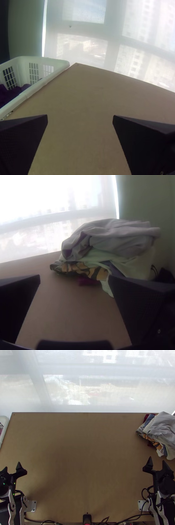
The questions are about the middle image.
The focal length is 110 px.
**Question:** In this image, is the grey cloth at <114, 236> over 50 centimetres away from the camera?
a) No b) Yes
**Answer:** a

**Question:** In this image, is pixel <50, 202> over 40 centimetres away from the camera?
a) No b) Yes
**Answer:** b

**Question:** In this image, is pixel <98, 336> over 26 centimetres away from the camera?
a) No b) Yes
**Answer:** a

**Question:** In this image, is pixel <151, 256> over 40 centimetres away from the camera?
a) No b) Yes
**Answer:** a

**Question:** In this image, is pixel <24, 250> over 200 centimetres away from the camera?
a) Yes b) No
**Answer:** b

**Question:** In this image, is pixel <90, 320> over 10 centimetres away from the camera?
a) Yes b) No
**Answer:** a

